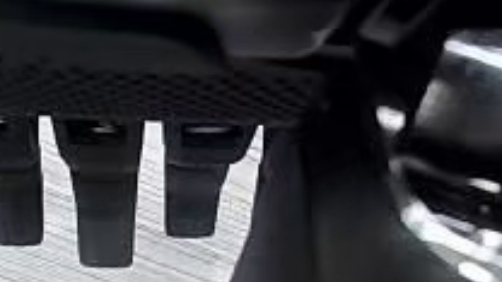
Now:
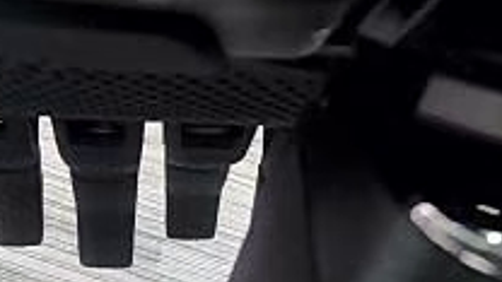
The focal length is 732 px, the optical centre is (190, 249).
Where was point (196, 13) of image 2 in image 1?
on the gripper
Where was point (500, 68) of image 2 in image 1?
on the gripper
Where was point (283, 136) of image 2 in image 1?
on the gripper
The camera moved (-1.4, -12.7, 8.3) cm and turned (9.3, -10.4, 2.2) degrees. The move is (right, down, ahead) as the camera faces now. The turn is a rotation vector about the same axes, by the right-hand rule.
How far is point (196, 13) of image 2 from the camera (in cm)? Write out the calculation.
In image 1: it moves with the camera, so can't triangulate
Estimated depth: about 6.2 cm
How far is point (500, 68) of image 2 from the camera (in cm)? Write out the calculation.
In image 1: it moves with the camera, so can't triangulate
Estimated depth: about 6.3 cm
